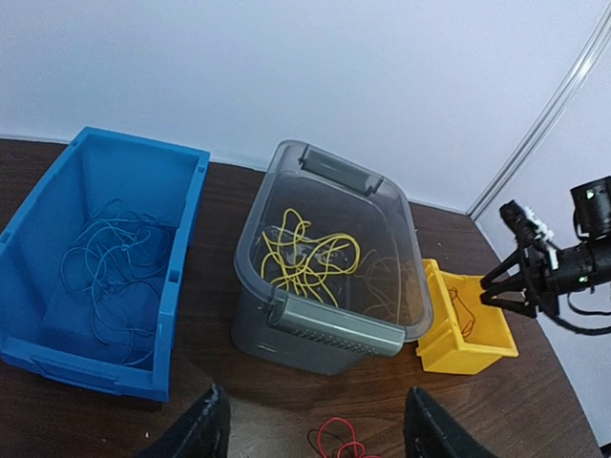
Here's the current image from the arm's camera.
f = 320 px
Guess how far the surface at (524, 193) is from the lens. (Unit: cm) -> 70.1 cm.
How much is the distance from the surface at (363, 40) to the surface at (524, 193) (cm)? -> 56.5 cm.
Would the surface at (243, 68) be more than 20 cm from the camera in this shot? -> Yes.
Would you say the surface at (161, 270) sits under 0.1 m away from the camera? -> No.
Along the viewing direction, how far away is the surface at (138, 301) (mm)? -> 295 mm.
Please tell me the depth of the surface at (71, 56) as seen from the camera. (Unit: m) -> 0.337 m.
